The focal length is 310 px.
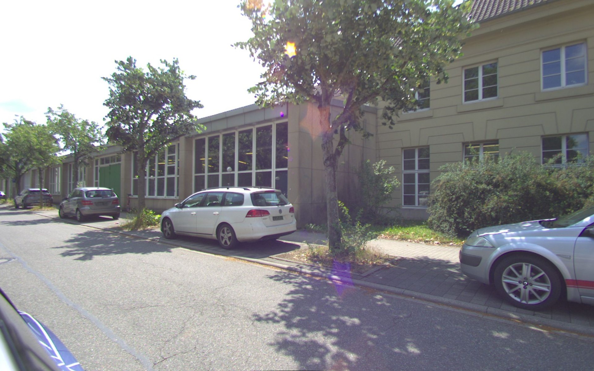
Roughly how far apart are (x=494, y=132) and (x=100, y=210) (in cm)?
1770

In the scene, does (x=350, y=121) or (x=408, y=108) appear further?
(x=350, y=121)

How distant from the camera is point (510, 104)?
11.8 meters

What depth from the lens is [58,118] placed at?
17.3 m

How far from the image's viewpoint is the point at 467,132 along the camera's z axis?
12731mm

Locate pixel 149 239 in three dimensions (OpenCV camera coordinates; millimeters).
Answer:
(-4368, 1646, 9452)

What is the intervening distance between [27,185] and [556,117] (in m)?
59.2

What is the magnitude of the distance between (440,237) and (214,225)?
601cm

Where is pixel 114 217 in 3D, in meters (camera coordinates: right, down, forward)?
(-9.02, 1.61, 15.68)

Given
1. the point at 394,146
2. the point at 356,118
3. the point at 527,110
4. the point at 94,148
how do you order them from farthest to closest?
1. the point at 94,148
2. the point at 394,146
3. the point at 527,110
4. the point at 356,118

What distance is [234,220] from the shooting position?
723 cm

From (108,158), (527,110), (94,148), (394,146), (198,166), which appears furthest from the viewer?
(108,158)

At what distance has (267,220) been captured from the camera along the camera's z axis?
7.12 meters

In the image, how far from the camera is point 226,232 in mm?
7437

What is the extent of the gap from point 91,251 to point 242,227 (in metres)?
4.02

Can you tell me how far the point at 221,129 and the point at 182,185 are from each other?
4036 mm

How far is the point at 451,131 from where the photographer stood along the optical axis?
43.1 feet

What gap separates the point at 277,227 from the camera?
7.33 m

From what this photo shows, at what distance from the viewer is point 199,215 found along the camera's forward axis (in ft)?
26.5

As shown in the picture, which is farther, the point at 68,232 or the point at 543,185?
the point at 68,232

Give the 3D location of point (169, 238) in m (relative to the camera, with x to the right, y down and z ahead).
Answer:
(-3.60, 1.55, 9.04)

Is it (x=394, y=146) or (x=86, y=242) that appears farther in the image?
(x=394, y=146)

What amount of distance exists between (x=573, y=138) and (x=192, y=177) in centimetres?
1638
